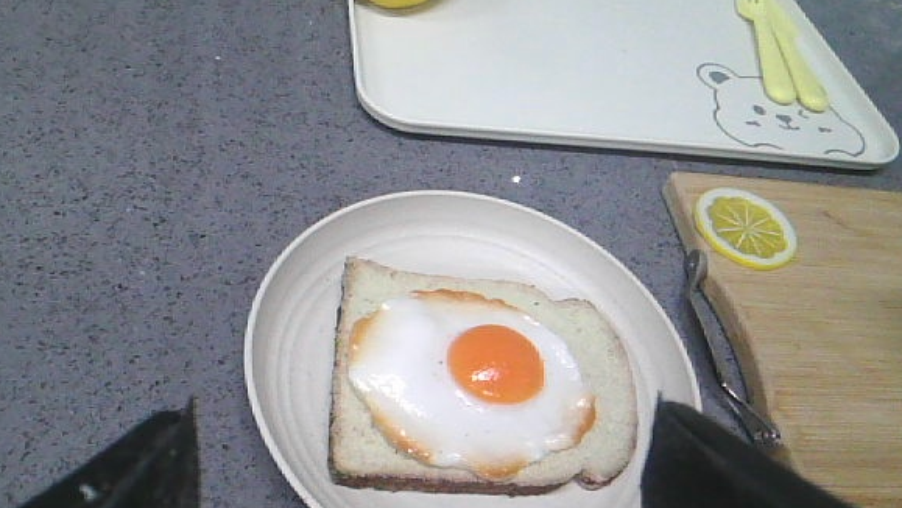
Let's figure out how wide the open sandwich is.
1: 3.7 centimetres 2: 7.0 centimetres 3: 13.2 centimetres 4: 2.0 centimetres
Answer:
3
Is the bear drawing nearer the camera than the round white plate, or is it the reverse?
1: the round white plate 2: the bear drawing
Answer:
1
